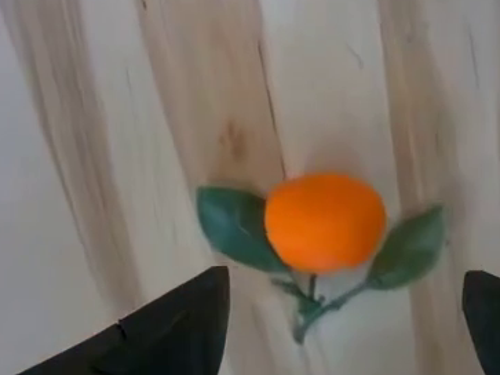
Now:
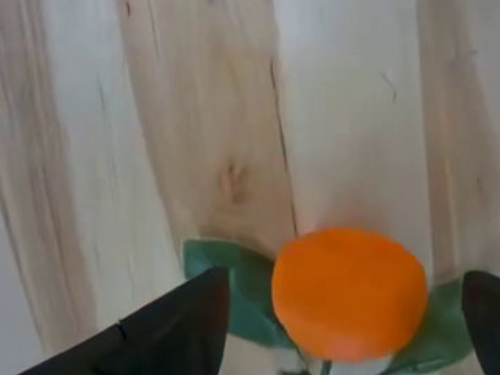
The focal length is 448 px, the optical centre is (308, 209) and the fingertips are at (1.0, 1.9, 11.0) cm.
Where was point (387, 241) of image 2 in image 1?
[358, 182]
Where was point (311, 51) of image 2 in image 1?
[291, 32]
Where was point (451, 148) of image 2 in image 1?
[410, 108]
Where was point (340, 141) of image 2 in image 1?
[318, 103]
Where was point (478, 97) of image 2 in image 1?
[432, 63]
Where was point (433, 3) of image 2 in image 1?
out of view
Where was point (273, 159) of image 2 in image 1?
[264, 121]
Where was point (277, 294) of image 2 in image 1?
[270, 226]
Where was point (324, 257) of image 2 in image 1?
[307, 196]
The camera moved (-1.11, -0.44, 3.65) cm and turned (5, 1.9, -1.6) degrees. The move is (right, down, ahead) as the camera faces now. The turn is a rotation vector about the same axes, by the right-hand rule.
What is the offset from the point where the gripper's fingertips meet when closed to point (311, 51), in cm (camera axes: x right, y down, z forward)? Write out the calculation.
Match in image 1: (291, 32)
Lens distortion: small
With the camera's turn undone = (291, 32) rotated by (-5, -1.9, 1.6) degrees = (281, 75)
Shift in x = 281 − 311 = -30 px
Pixels from centre = 281 − 308 = -27 px
Depth = (focal length × move right − pixels from centre × move ahead) ÷ shift = (448 × (-1.11) − (-27) × 3.65) ÷ (-30) = (-497.28 − (-98.55)) ÷ (-30) = -398.73 ÷ (-30) = 13.3 cm
Right of the camera = (x − centre x) × depth ÷ focal length = (311 − 308) × 13.3 ÷ 448 = 0.1 cm
Down from the camera = (y − centre y) × depth ÷ focal length = (51 − 209) × 13.3 ÷ 448 = -4.7 cm
Offset = (right, down, depth) − fingertips = (0.1, -4.7, 13.3) − (1.0, 1.9, 11.0) = (-0.9, -6.6, 2.3) cm
Between the fingers? no
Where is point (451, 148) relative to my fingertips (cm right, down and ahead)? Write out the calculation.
Match in image 1: (410, 108)
Lens distortion: small
With the camera's turn undone = (410, 108) rotated by (-5, -1.9, 1.6) degrees = (395, 152)
Shift in x = 395 − 451 = -56 px
Pixels from centre = 395 − 308 = 87 px
Depth = (focal length × move right − pixels from centre × move ahead) ÷ shift = (448 × (-1.11) − 87 × 3.65) ÷ (-56) = (-497.28 − 317.55) ÷ (-56) = -814.83 ÷ (-56) = 14.6 cm
Right of the camera = (x − centre x) × depth ÷ focal length = (451 − 308) × 14.6 ÷ 448 = 4.7 cm
Down from the camera = (y − centre y) × depth ÷ focal length = (148 − 209) × 14.6 ÷ 448 = -2.0 cm
Offset = (right, down, depth) − fingertips = (4.7, -2.0, 14.6) − (1.0, 1.9, 11.0) = (3.7, -3.9, 3.6) cm
Between the fingers? no
